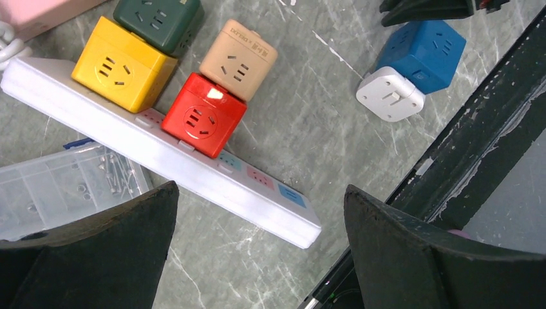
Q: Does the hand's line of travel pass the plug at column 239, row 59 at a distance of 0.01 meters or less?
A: nope
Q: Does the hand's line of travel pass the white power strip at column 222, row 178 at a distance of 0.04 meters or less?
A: nope
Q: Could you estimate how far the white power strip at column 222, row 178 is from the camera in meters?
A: The white power strip at column 222, row 178 appears at a camera distance of 0.253 meters.
